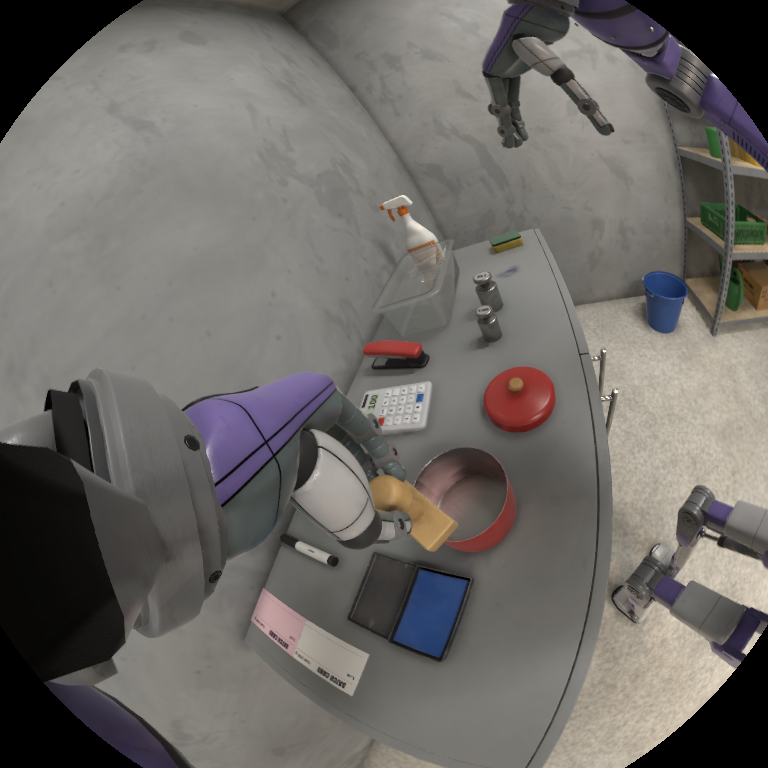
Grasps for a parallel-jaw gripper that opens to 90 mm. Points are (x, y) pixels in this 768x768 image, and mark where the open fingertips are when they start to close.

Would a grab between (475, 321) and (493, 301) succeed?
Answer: No

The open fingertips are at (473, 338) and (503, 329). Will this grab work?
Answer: No

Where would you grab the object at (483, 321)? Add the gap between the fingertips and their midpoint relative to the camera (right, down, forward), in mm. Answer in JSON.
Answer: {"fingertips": [[474, 328], [503, 318]], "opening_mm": 59, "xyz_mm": [192, -111, 468]}

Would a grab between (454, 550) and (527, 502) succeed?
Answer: Yes

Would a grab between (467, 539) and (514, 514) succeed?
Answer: No

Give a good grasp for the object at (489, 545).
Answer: [[485, 523], [505, 541]]

